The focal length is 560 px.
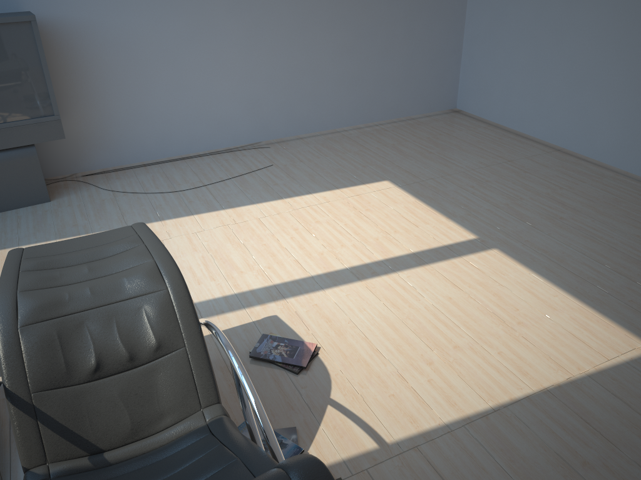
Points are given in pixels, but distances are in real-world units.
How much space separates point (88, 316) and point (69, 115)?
3323 mm

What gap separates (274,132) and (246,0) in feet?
4.29

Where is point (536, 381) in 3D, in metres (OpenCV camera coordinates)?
(1.05, 0.69, 2.70)

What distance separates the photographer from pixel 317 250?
12.7 ft

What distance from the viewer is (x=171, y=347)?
7.07 ft

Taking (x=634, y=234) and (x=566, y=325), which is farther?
(x=634, y=234)

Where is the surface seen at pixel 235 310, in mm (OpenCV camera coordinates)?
(-498, 414, 3262)

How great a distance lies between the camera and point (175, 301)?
224 centimetres

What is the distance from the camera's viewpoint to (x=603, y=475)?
2.23 metres

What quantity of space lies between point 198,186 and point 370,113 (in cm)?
235

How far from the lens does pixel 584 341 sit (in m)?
2.96

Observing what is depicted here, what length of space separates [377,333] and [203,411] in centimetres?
123

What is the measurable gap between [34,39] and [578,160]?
15.8ft

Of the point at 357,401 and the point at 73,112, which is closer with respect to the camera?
the point at 357,401

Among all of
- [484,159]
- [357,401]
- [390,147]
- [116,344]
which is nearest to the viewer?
[116,344]

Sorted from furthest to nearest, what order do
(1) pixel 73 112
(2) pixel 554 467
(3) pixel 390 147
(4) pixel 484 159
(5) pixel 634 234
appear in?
(3) pixel 390 147, (4) pixel 484 159, (1) pixel 73 112, (5) pixel 634 234, (2) pixel 554 467

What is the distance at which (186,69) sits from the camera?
5164mm

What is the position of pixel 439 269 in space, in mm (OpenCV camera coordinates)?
(777, 194, 3617)

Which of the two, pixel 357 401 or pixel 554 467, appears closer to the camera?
pixel 554 467

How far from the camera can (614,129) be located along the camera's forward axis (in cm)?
494

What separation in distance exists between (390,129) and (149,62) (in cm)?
266

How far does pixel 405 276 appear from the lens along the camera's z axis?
3553mm

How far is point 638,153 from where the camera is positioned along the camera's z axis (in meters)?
4.78
